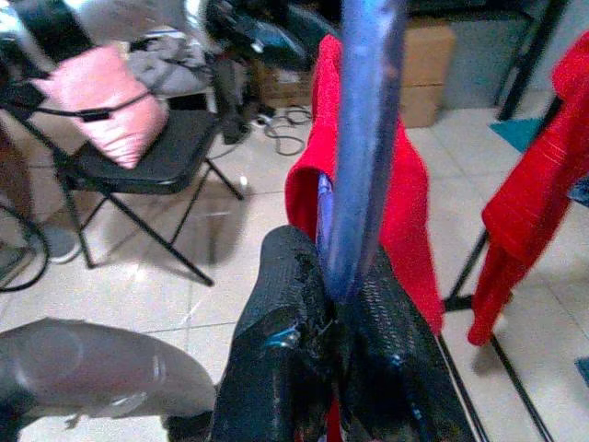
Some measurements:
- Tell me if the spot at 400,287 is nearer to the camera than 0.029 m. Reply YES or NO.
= NO
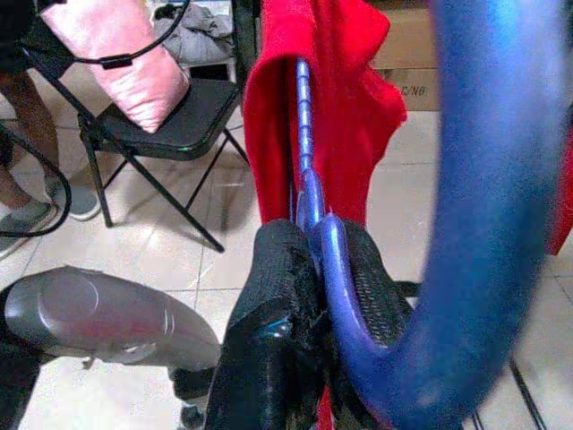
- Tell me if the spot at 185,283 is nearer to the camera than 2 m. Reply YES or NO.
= YES
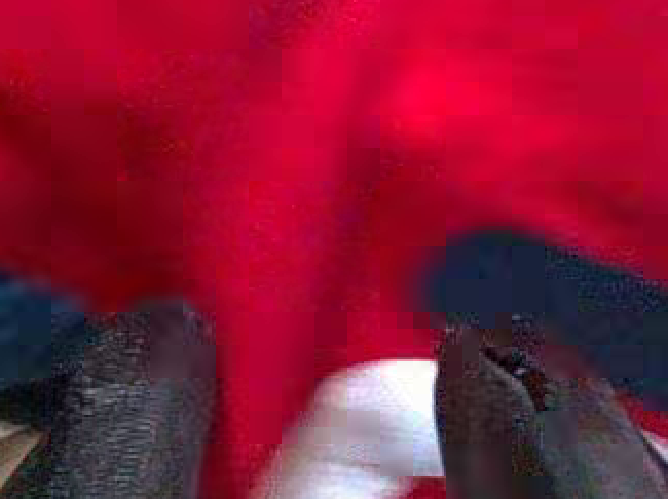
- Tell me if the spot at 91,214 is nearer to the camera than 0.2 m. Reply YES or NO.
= YES
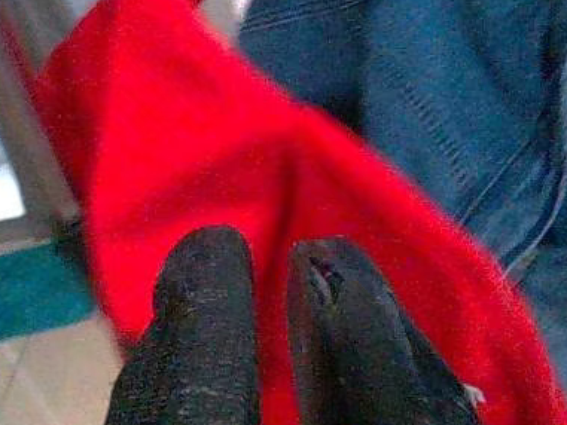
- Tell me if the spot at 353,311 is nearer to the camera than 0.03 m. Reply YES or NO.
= NO
